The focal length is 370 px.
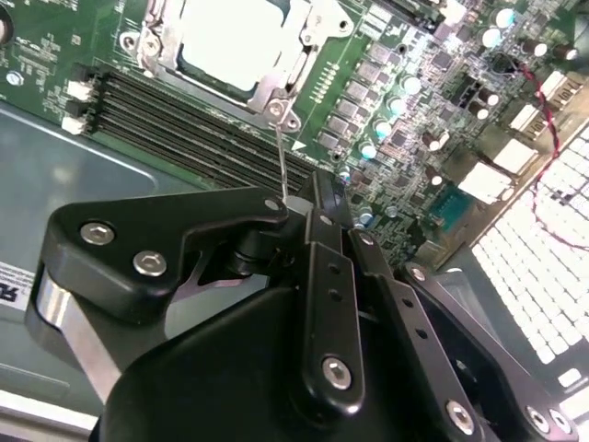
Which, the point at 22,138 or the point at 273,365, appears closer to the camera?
the point at 273,365

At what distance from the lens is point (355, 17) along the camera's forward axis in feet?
0.579

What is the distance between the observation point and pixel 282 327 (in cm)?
7.8

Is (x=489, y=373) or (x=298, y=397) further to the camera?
(x=489, y=373)

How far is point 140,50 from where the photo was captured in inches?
7.24

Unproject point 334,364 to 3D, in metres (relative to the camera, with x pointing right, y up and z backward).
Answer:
(0.007, -0.026, -0.065)

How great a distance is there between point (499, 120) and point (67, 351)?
0.217 metres

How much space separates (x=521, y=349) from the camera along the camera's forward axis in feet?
0.490

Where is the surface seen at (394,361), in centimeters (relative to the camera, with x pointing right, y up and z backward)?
(2.2, -3.1, -7.8)

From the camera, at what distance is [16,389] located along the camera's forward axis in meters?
0.099

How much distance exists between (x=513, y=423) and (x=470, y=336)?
2.4 cm

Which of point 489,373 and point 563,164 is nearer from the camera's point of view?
point 489,373

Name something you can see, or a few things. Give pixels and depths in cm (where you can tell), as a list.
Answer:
- thin wire lever (281,153)
- cpu (234,41): 17.6 cm

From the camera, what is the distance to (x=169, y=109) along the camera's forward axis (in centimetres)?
20.1

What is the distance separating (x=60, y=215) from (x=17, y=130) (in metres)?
0.168

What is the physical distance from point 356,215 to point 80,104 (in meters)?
0.168

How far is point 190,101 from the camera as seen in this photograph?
19.9cm

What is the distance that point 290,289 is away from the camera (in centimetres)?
9.0
